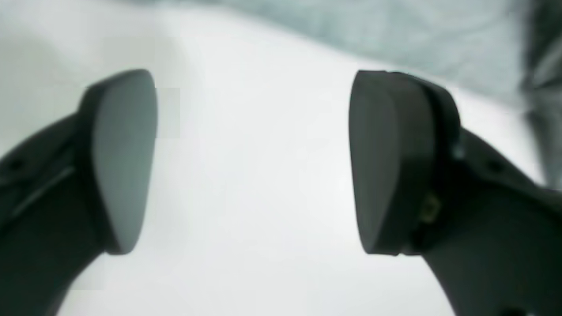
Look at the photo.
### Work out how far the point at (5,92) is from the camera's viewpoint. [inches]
6.0 in from the camera.

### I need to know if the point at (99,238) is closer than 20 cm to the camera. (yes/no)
Yes.

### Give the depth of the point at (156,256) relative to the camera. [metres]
Roughly 0.162 m.

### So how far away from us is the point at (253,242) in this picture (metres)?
I'd say 0.175 m.

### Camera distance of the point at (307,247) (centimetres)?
Maybe 18.2 cm.

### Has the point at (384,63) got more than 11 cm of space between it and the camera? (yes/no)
Yes.

